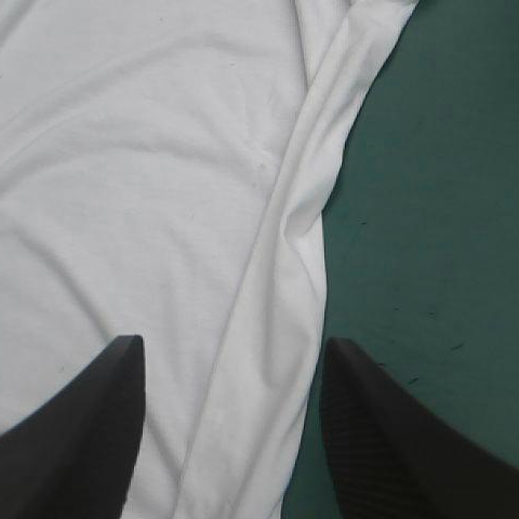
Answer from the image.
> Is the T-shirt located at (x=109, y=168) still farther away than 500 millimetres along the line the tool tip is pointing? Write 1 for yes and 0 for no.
0
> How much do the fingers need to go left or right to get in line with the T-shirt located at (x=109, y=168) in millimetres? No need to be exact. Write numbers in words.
ninety millimetres left
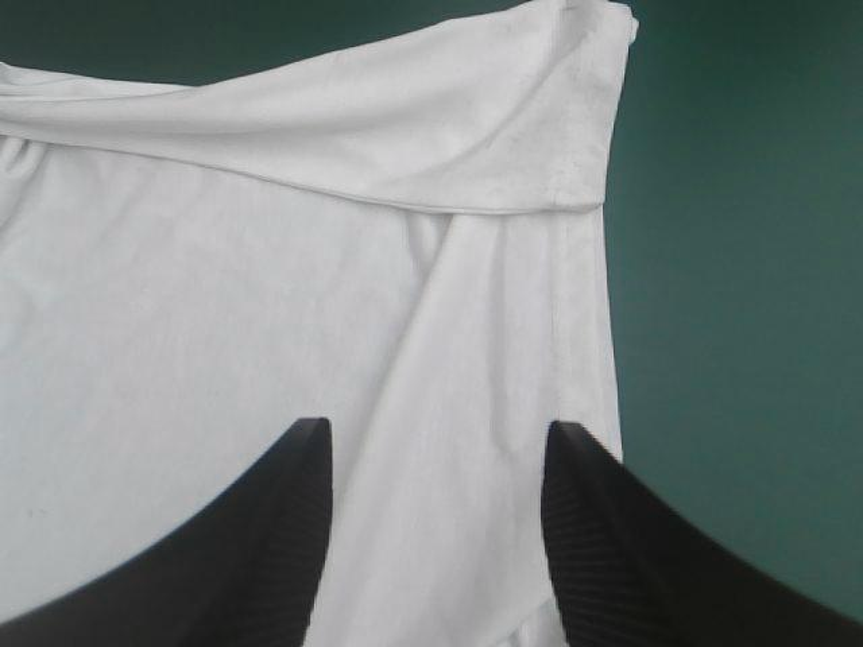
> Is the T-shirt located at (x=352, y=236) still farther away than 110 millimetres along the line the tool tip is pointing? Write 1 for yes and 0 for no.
1
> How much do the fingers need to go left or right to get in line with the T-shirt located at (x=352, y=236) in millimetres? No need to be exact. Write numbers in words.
forty-three millimetres left
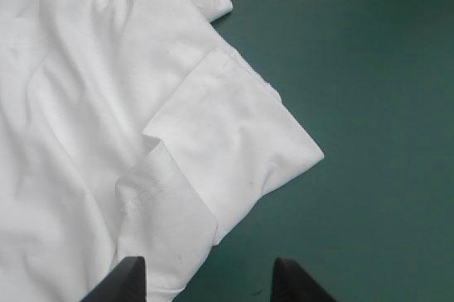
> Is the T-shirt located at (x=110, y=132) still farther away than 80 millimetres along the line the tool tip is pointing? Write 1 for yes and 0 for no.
1
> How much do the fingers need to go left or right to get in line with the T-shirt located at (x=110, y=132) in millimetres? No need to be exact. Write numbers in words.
seventy-two millimetres left
